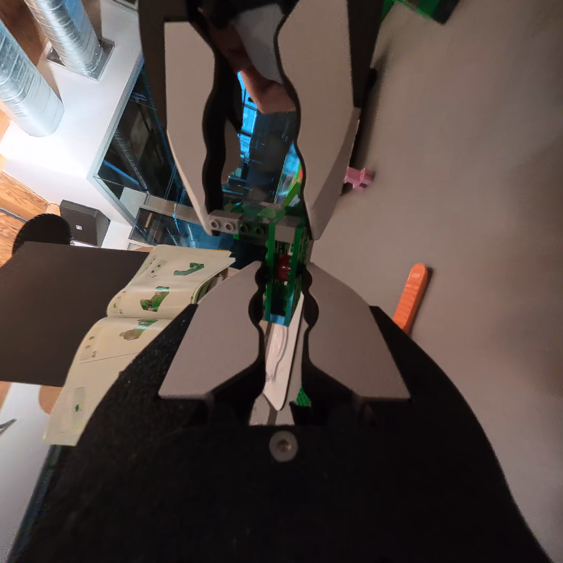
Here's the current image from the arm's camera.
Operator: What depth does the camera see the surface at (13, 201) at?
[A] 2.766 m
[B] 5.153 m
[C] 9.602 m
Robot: [A] 2.766 m
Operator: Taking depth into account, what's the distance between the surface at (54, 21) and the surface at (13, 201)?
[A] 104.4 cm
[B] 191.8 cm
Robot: [B] 191.8 cm
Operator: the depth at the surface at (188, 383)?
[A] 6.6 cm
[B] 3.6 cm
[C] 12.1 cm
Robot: [A] 6.6 cm
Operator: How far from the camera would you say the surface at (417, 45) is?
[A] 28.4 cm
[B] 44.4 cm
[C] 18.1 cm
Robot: [A] 28.4 cm
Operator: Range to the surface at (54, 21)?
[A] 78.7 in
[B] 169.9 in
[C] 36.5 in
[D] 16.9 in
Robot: [A] 78.7 in
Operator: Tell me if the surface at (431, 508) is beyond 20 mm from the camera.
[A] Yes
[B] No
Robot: [A] Yes
